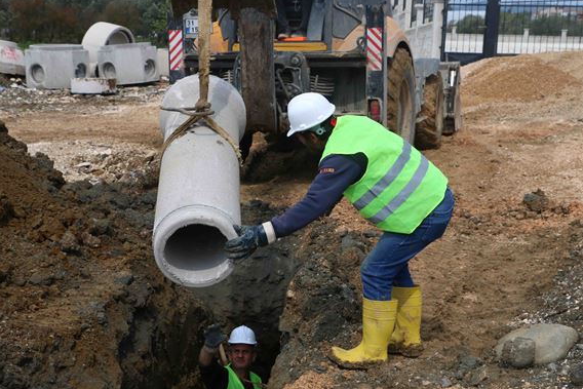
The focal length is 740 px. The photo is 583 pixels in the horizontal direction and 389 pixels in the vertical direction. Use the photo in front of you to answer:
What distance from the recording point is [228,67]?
7688 millimetres

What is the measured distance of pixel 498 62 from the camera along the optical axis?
17.5 metres

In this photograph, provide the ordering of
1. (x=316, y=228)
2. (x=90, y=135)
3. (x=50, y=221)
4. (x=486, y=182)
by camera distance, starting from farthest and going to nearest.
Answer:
(x=90, y=135) → (x=486, y=182) → (x=316, y=228) → (x=50, y=221)

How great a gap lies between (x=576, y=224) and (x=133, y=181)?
15.0 feet

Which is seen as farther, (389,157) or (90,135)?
(90,135)

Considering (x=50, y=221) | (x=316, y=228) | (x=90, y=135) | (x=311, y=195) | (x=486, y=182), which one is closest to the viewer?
(x=311, y=195)

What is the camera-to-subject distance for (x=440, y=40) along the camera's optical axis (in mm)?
17288

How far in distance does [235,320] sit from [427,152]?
445 centimetres

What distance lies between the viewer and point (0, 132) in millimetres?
6621

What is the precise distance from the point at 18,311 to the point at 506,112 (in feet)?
35.7

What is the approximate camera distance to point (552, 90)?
15.2 m

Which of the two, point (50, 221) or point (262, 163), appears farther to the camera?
point (262, 163)

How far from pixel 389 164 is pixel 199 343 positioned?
2988 mm

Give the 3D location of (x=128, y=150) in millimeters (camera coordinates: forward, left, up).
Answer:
(9966, 2191, 594)

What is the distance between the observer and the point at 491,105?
14.4m

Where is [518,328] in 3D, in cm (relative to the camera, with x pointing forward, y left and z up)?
(463, -141, -83)

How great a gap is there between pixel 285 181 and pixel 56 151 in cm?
336

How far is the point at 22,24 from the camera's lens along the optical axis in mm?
28215

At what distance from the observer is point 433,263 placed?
6007mm

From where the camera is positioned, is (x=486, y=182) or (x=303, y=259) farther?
(x=486, y=182)

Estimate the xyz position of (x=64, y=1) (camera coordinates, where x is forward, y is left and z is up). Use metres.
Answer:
(33.28, 10.23, 8.68)

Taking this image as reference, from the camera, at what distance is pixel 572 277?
17.1 ft

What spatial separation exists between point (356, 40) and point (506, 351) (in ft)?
13.5
